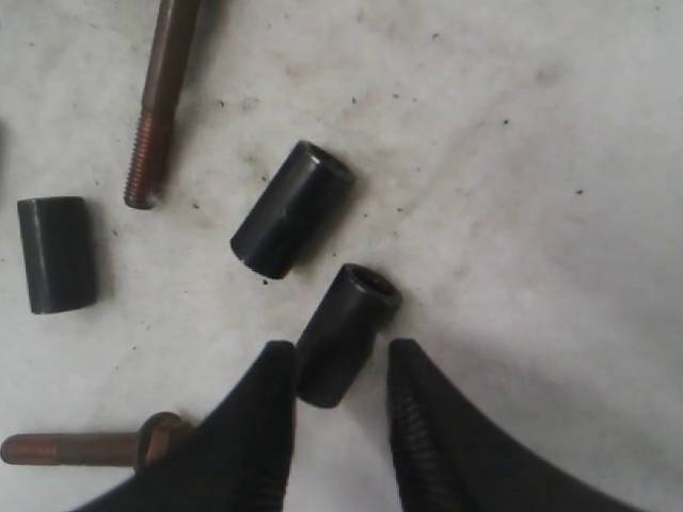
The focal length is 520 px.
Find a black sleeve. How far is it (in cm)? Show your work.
Pixel: (347, 334)
Edge pixels: (301, 399), (379, 273)
Span in pixels = √((379 − 301)² + (399 − 273)²) = 148 px
True span ≈ 3.7 cm
Distance = focal length × true span ÷ span in pixels = 520 × 3.7 ÷ 148 = 13.0 cm
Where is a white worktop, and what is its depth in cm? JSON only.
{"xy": [534, 160], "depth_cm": 12.4}
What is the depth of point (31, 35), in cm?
16.3
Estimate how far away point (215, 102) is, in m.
0.147
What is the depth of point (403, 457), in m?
0.100
